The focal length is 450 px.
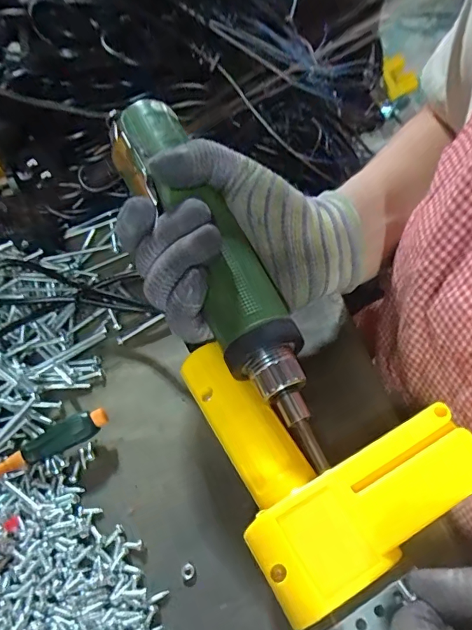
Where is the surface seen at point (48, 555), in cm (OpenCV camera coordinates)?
(-10.2, 13.1, 23.9)

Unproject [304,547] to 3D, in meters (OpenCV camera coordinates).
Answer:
(0.029, 0.098, 0.180)

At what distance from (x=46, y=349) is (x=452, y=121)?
32.9 cm

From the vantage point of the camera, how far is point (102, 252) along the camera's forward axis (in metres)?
0.407

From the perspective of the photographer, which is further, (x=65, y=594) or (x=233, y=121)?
(x=233, y=121)

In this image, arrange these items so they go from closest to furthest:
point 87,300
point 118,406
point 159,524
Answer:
point 159,524 → point 118,406 → point 87,300

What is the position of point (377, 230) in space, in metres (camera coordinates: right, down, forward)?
(0.091, -0.053, 0.291)

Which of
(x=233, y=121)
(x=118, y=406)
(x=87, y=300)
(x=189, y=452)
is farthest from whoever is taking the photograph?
(x=233, y=121)

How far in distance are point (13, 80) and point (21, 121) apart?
1.94 inches

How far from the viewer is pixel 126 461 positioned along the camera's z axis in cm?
27.6

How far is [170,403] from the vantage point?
0.298 m

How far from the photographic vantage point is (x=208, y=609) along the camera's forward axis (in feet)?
0.702

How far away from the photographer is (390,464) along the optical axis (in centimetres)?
19.8

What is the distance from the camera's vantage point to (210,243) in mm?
228

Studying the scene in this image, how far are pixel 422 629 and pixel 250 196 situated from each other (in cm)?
22.0

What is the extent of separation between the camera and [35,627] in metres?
0.215

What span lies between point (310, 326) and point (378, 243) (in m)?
0.075

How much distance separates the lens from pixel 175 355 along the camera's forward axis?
1.057ft

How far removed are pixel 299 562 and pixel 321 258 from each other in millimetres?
163

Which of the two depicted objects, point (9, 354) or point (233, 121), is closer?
point (9, 354)

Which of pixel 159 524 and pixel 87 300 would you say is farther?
pixel 87 300

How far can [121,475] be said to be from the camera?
0.271m

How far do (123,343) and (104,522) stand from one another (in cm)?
13.0
